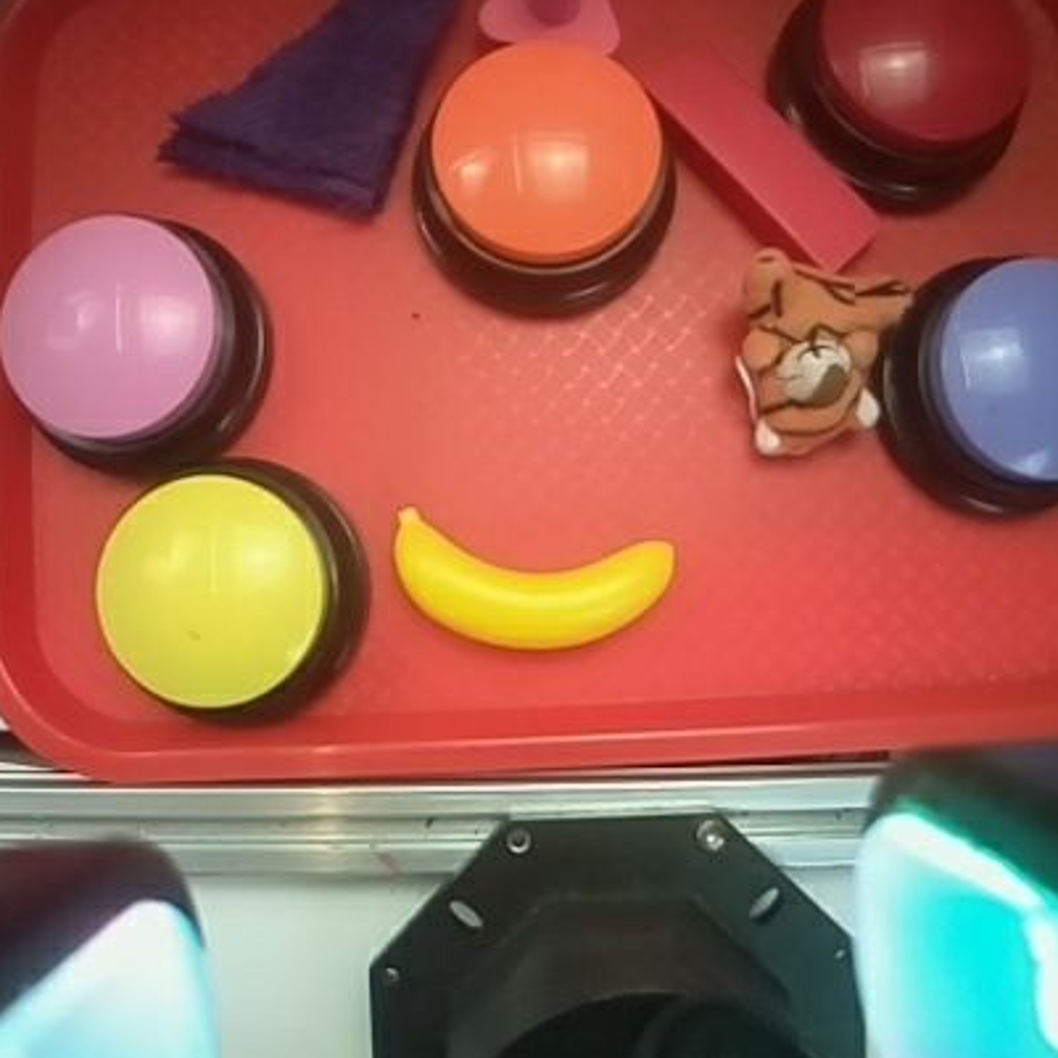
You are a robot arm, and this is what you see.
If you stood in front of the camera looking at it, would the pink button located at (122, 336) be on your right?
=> yes
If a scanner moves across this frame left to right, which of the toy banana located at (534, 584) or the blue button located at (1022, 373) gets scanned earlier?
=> the toy banana
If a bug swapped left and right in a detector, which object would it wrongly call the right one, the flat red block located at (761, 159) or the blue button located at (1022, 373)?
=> the flat red block
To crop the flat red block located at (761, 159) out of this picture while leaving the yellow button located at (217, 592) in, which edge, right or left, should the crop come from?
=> right
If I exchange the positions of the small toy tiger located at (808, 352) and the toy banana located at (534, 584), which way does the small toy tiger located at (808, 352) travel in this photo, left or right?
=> left
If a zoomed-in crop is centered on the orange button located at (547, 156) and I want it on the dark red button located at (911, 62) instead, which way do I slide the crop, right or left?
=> right
